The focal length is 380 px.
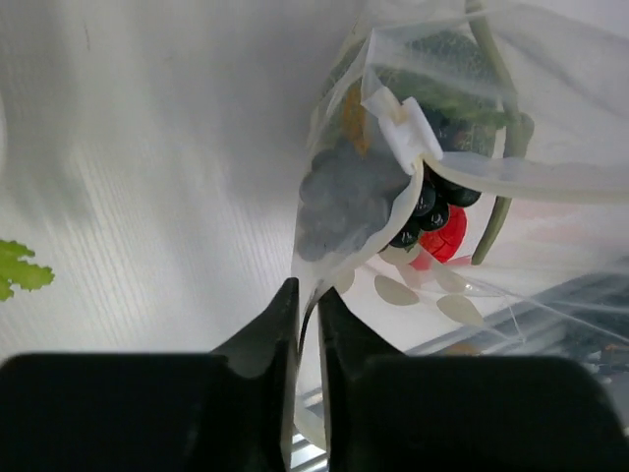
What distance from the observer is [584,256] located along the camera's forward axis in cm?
46.8

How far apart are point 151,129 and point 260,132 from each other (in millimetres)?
75

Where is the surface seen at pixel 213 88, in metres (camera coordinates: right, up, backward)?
(-0.071, 0.104, -0.263)

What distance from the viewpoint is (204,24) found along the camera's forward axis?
25.0cm

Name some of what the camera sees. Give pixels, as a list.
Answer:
- zipper (511,179)
- white slider clip (403,129)

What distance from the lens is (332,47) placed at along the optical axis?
28.6 cm

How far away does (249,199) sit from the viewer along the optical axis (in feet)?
0.96

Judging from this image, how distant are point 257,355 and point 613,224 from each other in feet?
1.81

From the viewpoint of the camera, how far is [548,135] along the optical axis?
1.236 feet

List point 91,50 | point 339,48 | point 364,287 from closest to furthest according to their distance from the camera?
point 91,50 < point 339,48 < point 364,287

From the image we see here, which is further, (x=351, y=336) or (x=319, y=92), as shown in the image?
(x=319, y=92)

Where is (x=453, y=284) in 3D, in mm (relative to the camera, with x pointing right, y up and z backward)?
(143, -47, -398)

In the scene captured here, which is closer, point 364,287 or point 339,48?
point 339,48

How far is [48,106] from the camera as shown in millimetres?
231

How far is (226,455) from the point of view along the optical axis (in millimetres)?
47

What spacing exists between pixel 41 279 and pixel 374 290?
259 millimetres

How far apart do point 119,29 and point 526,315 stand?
0.49 meters

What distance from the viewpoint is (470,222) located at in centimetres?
38.2
